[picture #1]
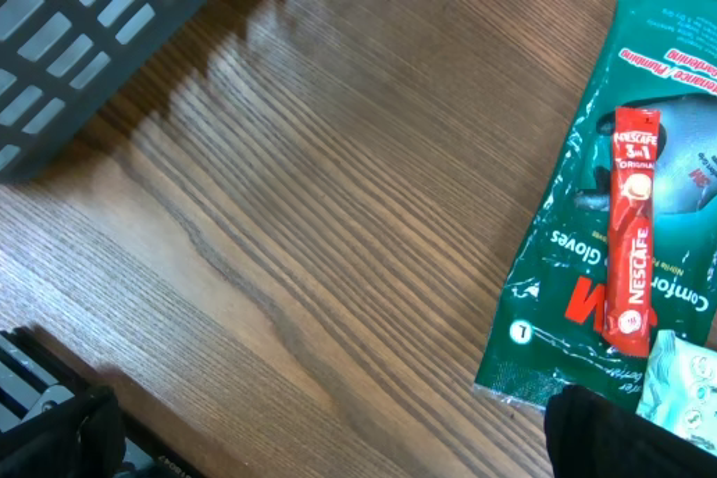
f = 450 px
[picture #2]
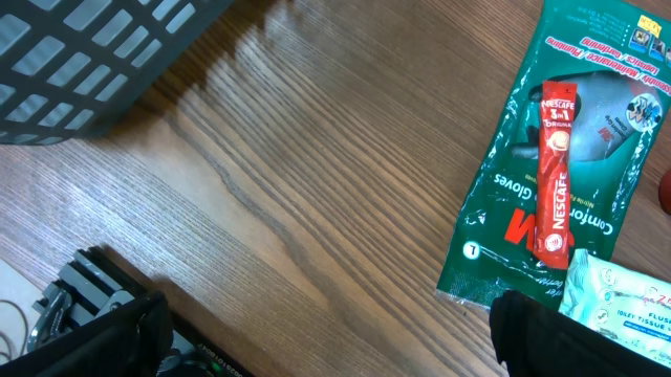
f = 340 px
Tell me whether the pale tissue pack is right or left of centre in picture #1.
Right.

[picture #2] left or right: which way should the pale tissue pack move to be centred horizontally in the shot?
Left.

